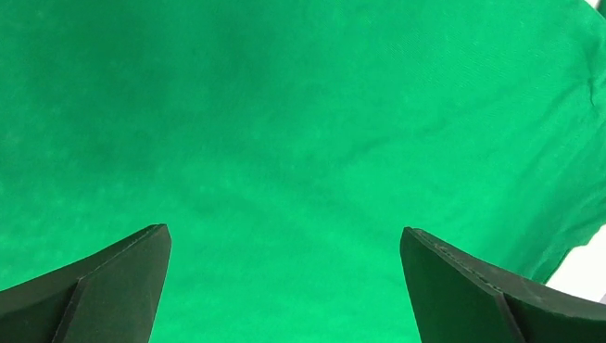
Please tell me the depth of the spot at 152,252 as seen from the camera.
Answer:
approximately 12.8 cm
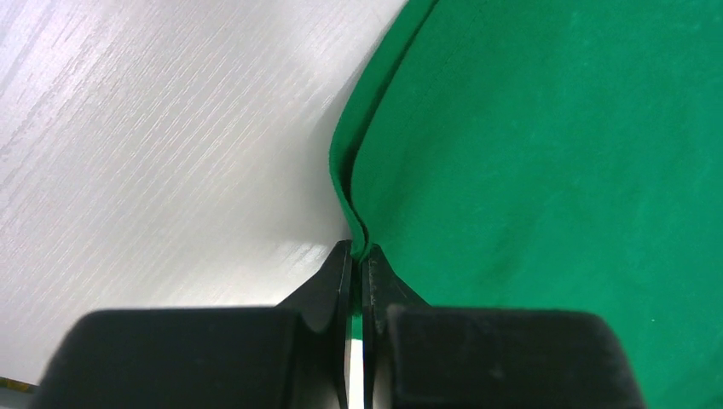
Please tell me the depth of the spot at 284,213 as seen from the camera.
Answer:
approximately 14.1 cm
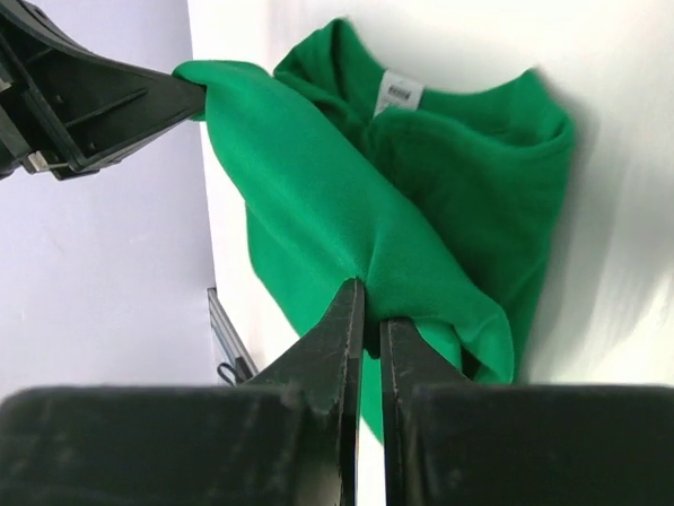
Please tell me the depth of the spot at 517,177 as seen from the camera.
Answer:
approximately 16.7 cm
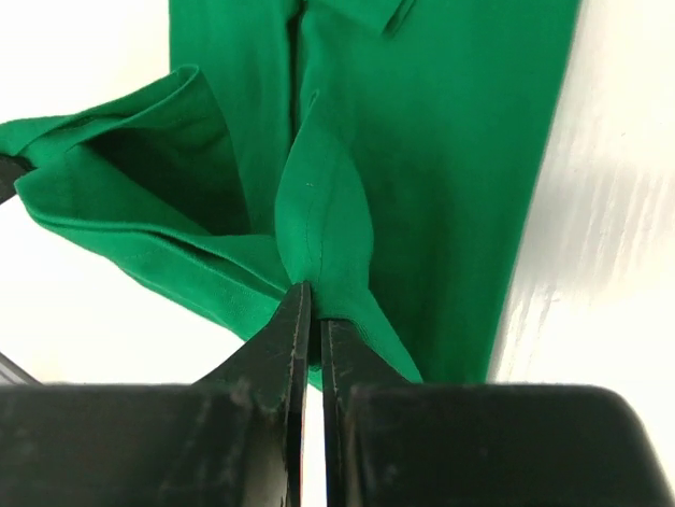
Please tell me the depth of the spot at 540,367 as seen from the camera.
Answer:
approximately 21.2 cm
